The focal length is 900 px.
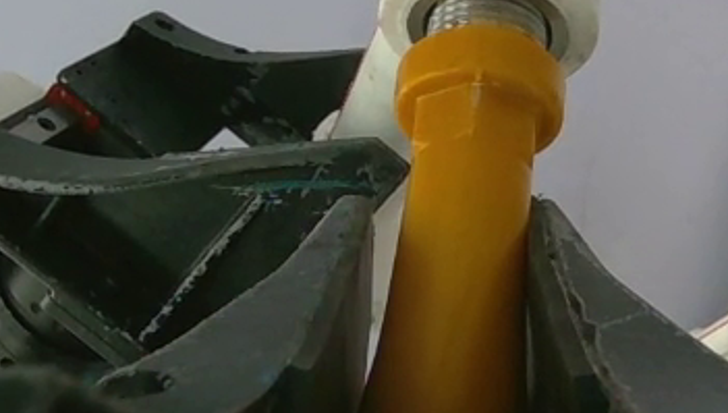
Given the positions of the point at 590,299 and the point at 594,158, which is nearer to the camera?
the point at 590,299

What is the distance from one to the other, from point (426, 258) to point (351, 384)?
0.020m

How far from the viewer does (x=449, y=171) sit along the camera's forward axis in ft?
0.414

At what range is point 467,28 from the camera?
0.136 metres

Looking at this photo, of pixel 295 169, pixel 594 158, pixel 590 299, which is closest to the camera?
pixel 590 299

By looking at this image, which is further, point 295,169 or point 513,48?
point 295,169

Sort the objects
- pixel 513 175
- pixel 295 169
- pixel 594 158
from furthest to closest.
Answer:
pixel 594 158, pixel 295 169, pixel 513 175

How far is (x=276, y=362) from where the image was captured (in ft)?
0.270

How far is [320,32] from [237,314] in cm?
69.3

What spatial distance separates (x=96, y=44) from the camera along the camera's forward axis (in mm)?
755

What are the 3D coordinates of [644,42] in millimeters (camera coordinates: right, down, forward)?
(259, -151, 798)

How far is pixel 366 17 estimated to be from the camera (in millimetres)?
773

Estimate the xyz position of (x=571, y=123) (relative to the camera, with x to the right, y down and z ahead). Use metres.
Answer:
(0.188, -0.075, 0.793)

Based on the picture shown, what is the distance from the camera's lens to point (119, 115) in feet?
0.996

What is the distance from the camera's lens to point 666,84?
31.53 inches

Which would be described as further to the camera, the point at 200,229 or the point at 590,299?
the point at 200,229

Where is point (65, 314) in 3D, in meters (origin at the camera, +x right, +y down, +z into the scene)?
(-0.075, 0.027, 0.240)

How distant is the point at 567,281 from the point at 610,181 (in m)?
0.724

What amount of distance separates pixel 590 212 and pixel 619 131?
0.258 feet

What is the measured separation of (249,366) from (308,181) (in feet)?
0.479

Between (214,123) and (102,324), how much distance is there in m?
0.107

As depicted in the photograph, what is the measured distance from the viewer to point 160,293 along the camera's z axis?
0.798ft

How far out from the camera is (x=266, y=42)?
2.513 ft
